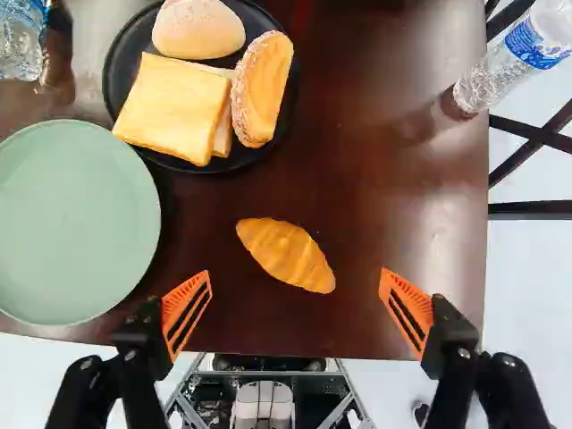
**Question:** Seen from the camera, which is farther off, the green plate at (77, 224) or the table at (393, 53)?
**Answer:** the table

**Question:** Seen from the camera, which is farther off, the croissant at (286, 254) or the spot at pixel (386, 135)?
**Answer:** the spot at pixel (386, 135)

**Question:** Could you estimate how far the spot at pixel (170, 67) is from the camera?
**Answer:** 25.3 centimetres

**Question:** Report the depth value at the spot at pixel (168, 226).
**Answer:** 28.3 centimetres

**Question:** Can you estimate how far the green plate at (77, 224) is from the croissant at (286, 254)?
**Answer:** 27.2 centimetres

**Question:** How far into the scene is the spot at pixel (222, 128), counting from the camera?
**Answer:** 26.8 centimetres

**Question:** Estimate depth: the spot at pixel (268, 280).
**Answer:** 28.7 centimetres

